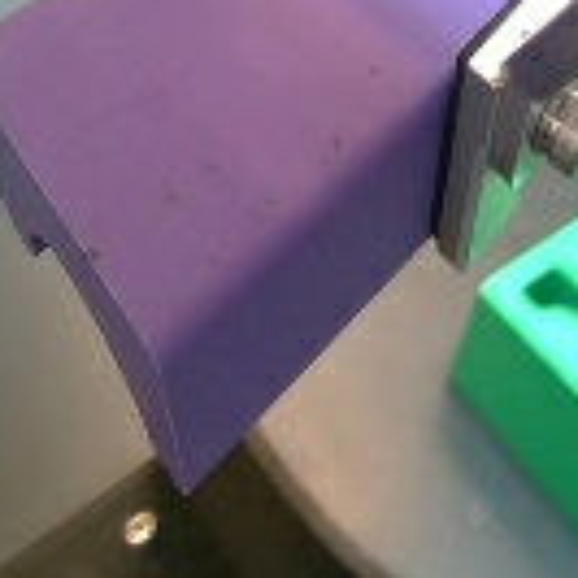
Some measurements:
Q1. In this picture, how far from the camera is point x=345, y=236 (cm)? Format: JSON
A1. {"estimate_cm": 10.9}

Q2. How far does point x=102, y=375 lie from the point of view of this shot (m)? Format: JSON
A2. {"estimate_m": 0.318}

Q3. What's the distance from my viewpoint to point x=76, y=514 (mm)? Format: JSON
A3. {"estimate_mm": 267}

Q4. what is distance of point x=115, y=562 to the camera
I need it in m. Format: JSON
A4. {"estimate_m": 0.259}

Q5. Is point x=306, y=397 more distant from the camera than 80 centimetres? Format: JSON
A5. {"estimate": false}

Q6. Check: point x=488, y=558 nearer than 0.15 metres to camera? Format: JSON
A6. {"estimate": false}

